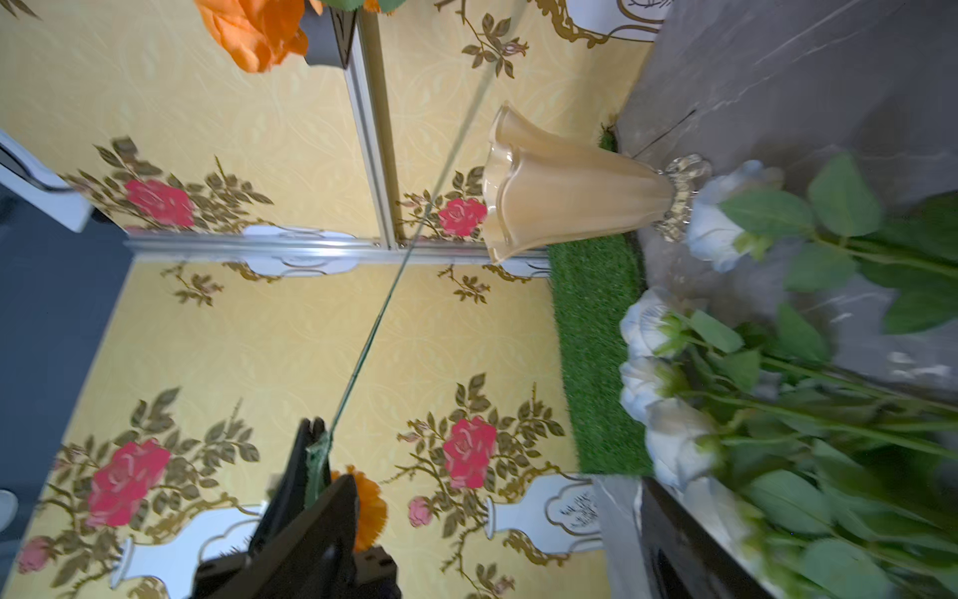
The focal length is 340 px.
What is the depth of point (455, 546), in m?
0.620
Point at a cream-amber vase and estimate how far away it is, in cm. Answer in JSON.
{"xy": [564, 190], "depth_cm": 31.3}
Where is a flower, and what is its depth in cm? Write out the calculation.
Pixel: (470, 446)
Endpoints: (444, 452), (494, 452)
Size in the image = 494 − 444 = 50 px
True size ≈ 10.2 cm
Depth = focal length × true size ÷ size in the image = 340 × 10.2 ÷ 50 = 69.4 cm
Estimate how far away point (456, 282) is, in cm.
83.4
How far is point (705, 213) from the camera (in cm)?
28.3
